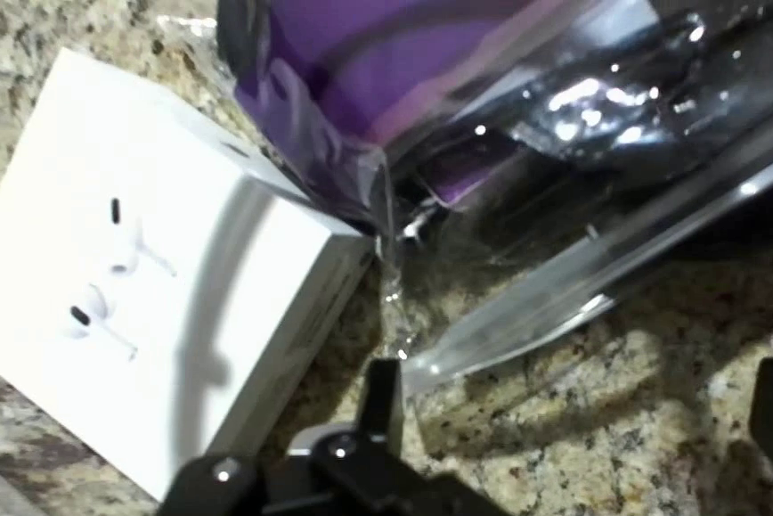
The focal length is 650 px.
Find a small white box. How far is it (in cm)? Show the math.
Location: (224, 319)
Opposite edges: (1, 184), (296, 384)
Size in the image = √((296 - 1)² + (384 - 184)²) = 356 px
True size ≈ 10.8 cm
Depth = focal length × true size / size in the image = 650 × 10.8 / 356 = 19.7 cm
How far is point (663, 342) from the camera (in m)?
0.205
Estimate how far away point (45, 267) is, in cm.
19.9
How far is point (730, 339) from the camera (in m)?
0.201
